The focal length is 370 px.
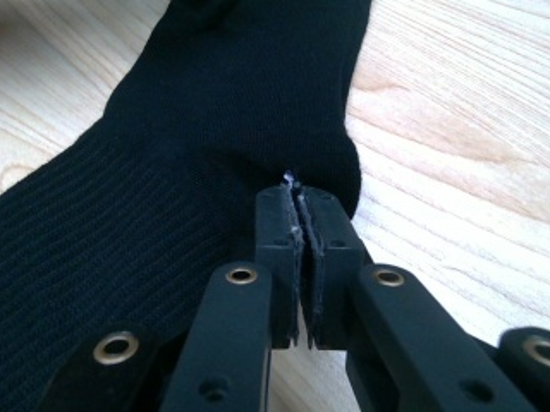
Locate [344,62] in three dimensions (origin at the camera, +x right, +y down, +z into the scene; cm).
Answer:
(2.8, -5.9, 15.3)

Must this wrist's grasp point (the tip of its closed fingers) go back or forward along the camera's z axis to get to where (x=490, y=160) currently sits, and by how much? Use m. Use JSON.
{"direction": "forward", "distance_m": 0.021}

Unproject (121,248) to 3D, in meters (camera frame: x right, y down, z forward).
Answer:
(-0.039, 0.011, 0.093)

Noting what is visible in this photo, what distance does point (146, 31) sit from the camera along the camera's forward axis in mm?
164

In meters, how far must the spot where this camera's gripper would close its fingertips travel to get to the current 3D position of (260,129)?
0.03

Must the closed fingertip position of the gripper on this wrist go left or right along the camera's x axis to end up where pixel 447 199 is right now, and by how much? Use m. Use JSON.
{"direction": "right", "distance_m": 0.052}

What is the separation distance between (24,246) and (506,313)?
0.427 feet

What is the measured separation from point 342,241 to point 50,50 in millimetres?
156

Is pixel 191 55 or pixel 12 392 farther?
pixel 191 55

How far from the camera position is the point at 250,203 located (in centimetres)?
10.1

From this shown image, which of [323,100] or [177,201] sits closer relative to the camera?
[177,201]

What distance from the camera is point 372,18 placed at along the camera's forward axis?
17.3cm

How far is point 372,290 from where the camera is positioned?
0.219 ft

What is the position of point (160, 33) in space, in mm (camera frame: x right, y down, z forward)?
(-49, -74, 159)

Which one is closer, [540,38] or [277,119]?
[277,119]

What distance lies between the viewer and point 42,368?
0.08 m

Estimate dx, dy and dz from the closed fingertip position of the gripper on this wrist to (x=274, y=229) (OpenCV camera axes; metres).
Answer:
(-0.005, -0.001, -0.031)

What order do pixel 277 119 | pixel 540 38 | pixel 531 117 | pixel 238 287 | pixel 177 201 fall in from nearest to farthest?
pixel 238 287
pixel 177 201
pixel 277 119
pixel 531 117
pixel 540 38

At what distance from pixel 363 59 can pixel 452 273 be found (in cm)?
9.6

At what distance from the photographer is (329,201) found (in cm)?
9.4

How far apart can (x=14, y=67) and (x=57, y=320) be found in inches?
4.84

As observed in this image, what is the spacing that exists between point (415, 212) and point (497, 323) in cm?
3.9

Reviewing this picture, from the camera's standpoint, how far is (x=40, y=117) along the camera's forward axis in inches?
5.42

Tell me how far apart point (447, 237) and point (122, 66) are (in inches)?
5.51

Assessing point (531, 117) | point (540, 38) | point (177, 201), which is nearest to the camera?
point (177, 201)

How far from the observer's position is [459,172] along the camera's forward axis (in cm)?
13.0

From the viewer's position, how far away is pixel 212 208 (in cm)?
9.9
